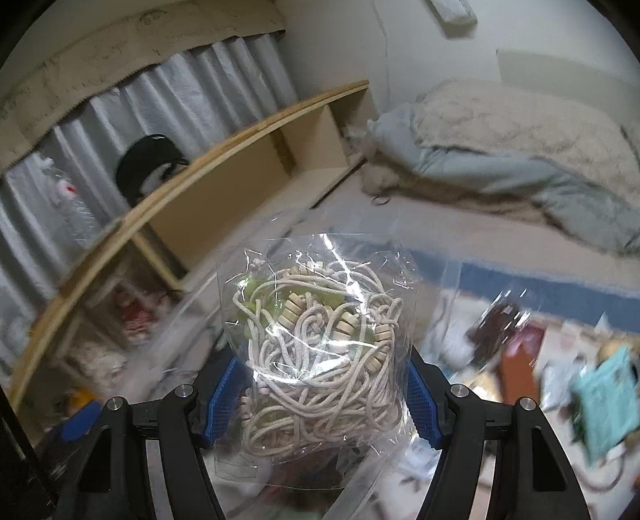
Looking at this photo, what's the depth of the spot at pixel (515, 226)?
Around 468 mm.
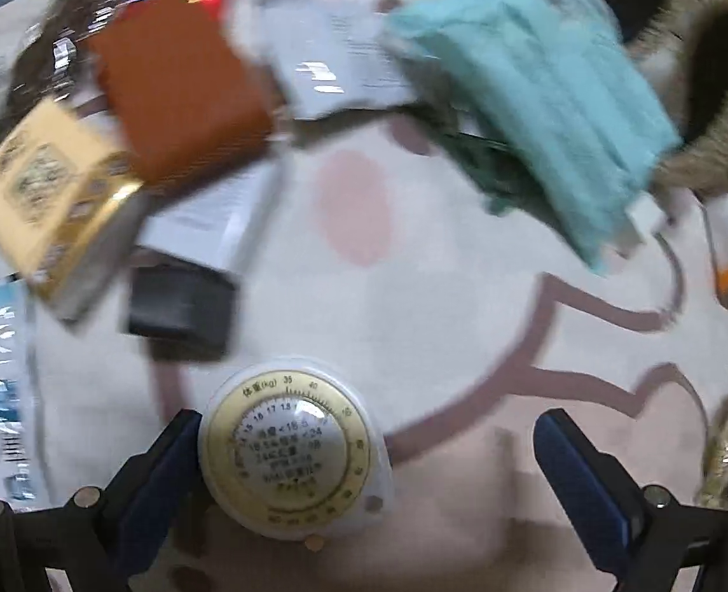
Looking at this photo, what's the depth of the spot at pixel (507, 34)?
Around 136 mm.
